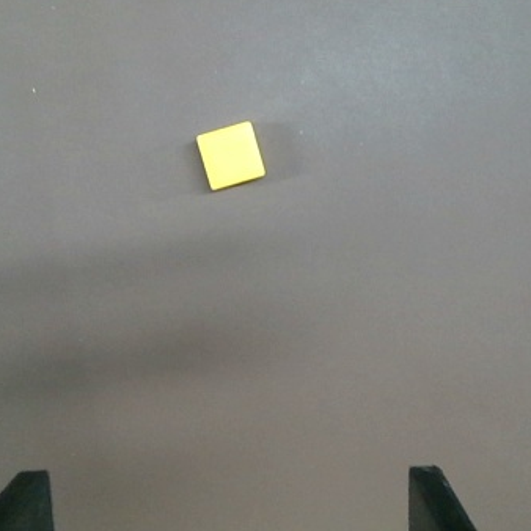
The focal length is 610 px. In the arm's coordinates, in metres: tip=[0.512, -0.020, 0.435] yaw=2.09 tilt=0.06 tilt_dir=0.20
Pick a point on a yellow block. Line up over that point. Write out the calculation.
Yellow block: pixel (230, 153)
Where the gripper would land: (263, 241)
Offset right in the image: about -0.029 m
Offset up in the image: about 0.087 m
Image right, in the arm's axes = (cos(yaw), sin(yaw)) = (cos(2.09), sin(2.09)) = (-0.496, 0.868)
Image up, in the arm's axes = (-sin(yaw), cos(yaw)) = (-0.868, -0.496)
Move = offset right * image right + offset up * image up = -0.029 * (-0.496, 0.868) + 0.087 * (-0.868, -0.496) = (-0.061, -0.068) m
Target = tip + move = (0.512, -0.020) + (-0.061, -0.068) = (0.451, -0.088) m
Distance to move = sqrt((-0.061)^2 + (-0.068)^2) = 0.091 m
Already lined up (within 0.02 m)? 0.091 >= 0.02, so no
